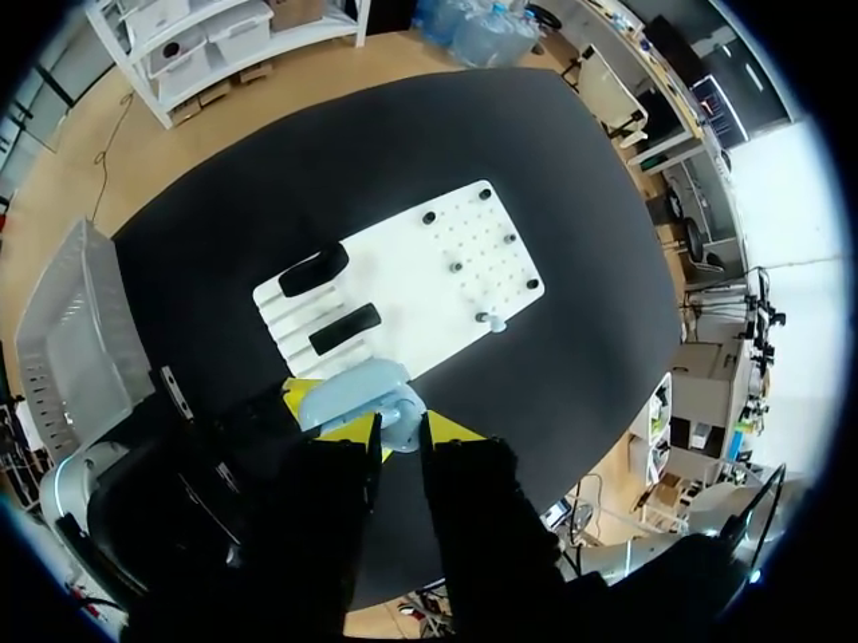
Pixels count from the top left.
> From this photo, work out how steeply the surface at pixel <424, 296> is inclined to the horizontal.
0 deg
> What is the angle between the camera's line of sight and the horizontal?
74 deg
